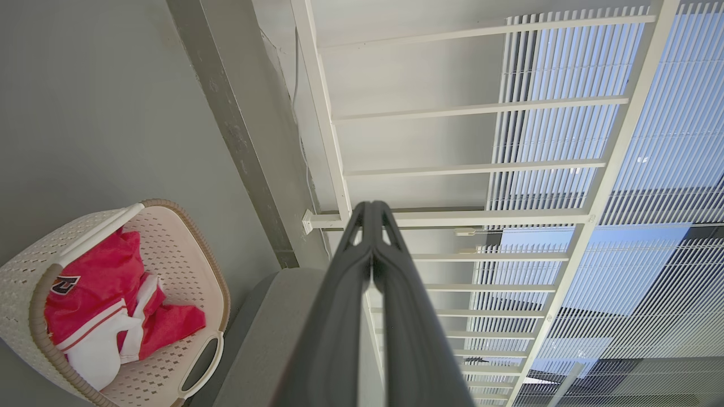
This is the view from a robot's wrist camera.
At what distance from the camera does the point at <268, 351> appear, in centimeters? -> Around 58.0 centimeters.
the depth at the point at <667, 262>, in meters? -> It's 1.101 meters away.
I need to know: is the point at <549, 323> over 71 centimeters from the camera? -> Yes.
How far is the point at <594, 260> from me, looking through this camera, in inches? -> 44.8 inches.
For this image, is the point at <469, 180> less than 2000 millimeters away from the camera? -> Yes.
